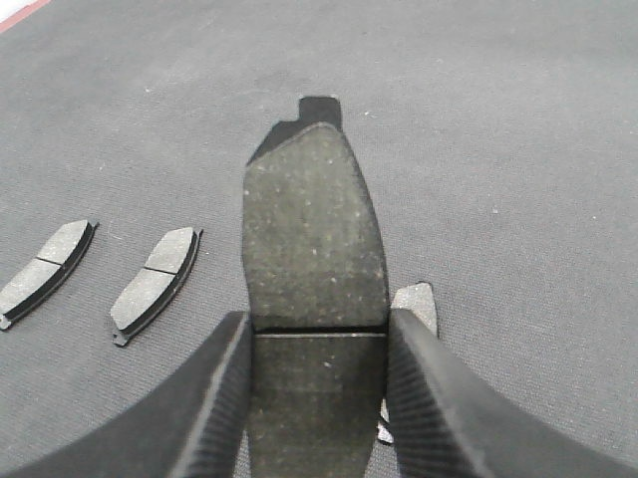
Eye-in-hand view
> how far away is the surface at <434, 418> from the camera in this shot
8.2 centimetres
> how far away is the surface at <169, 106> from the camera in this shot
57.7 centimetres
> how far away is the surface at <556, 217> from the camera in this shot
39.2 centimetres
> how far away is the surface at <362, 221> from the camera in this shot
11.7 centimetres
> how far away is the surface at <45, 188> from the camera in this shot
50.4 centimetres
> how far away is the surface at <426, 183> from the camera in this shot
43.6 centimetres
